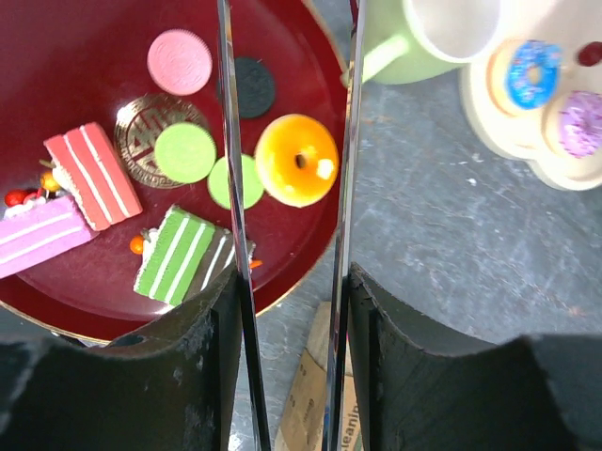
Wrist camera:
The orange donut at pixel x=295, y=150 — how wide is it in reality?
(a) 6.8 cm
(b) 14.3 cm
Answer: a
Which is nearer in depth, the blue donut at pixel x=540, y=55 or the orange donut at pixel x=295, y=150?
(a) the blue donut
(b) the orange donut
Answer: b
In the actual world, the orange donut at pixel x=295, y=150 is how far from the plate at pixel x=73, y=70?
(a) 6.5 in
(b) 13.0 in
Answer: a
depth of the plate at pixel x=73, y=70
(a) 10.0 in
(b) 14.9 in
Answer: a
